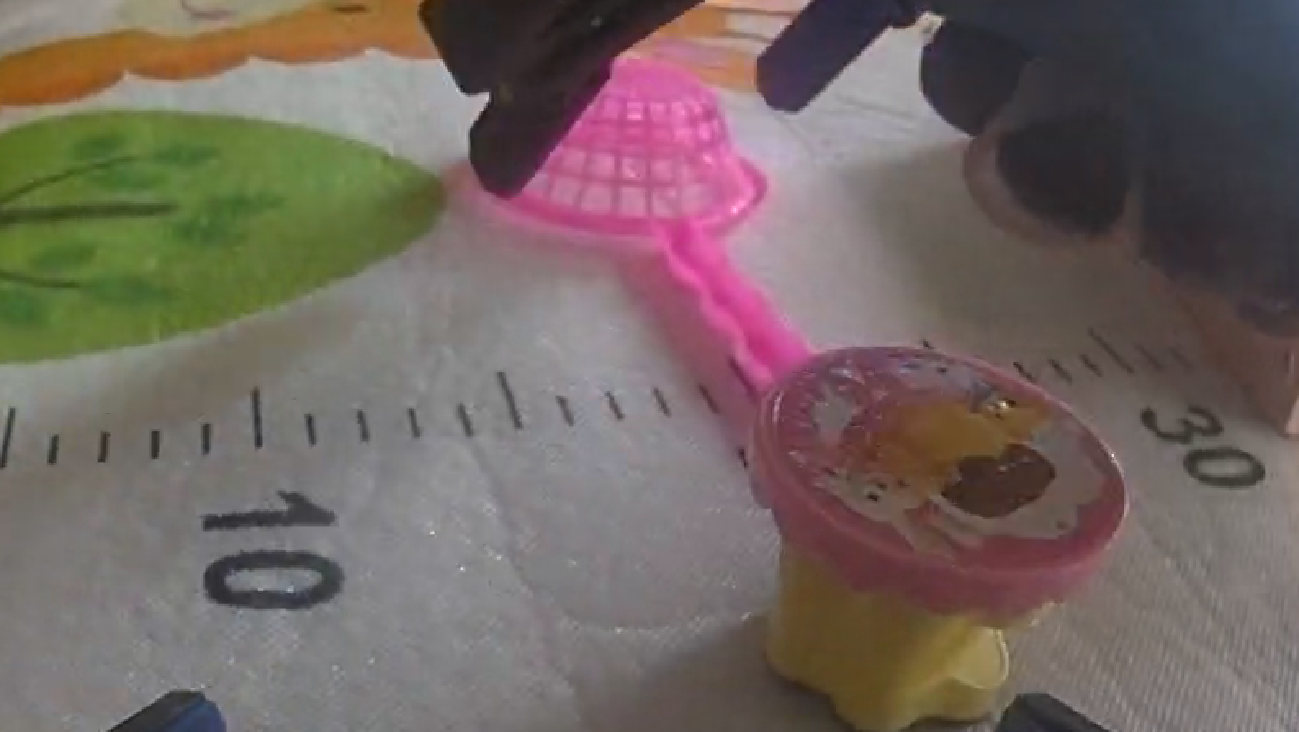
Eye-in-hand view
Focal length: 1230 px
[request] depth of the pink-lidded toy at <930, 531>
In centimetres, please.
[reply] 15.3 centimetres
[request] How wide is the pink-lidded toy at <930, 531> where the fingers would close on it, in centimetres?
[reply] 4.7 centimetres
